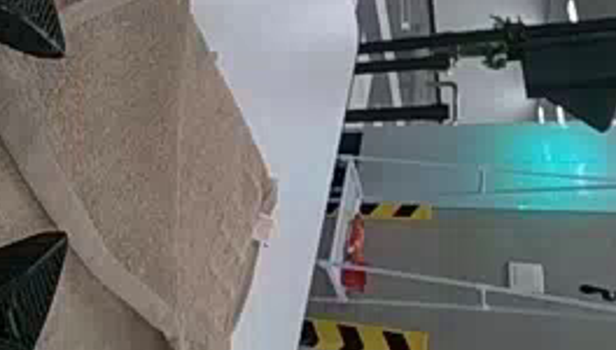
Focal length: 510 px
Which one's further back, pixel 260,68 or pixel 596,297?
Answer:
pixel 596,297
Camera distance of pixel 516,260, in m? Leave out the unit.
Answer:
2.20
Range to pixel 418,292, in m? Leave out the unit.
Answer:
2.19
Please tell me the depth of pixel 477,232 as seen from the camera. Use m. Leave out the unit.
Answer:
2.32
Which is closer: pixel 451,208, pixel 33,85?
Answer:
pixel 33,85
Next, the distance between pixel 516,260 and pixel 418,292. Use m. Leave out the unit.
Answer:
0.42
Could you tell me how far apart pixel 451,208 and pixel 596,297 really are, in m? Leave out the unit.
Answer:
0.65
